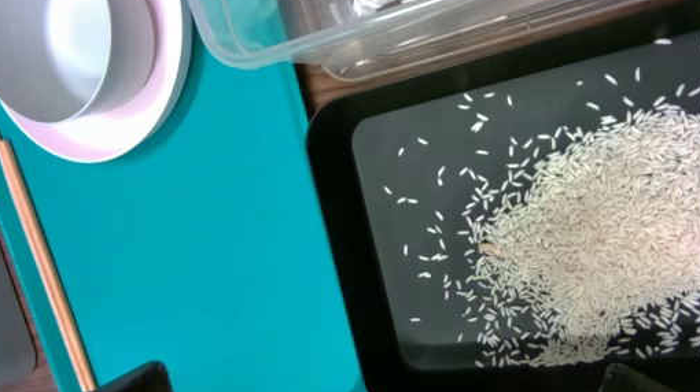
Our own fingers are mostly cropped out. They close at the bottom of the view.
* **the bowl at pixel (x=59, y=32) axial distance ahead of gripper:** 0.272 m
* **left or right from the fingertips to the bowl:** left
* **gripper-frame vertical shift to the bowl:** up 0.066 m
